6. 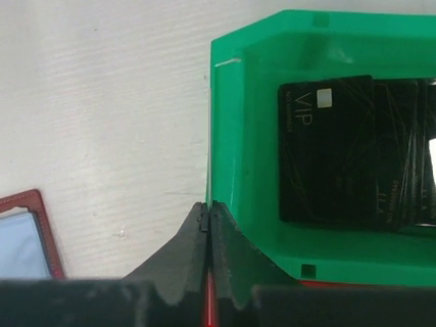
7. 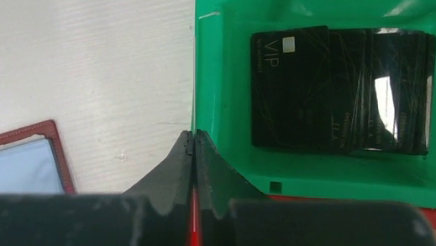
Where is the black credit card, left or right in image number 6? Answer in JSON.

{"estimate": "right"}

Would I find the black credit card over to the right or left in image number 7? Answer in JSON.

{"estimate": "right"}

